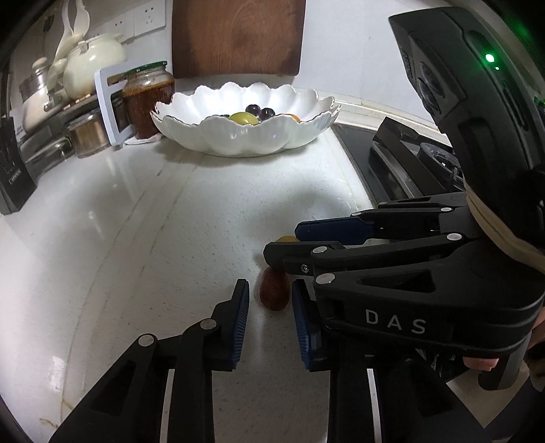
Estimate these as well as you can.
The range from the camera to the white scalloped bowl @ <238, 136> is 19.8cm.
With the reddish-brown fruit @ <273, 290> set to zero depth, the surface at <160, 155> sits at 14.6cm.
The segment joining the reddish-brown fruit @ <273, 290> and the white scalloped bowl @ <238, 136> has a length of 15.6cm.
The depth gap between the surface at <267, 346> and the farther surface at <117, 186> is 10.8cm.
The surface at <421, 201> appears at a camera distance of 11.0cm.
